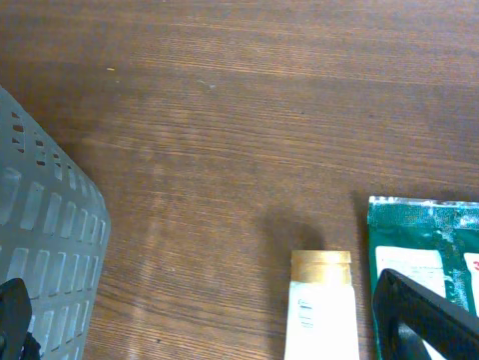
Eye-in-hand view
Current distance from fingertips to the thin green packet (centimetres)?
28.3 cm.
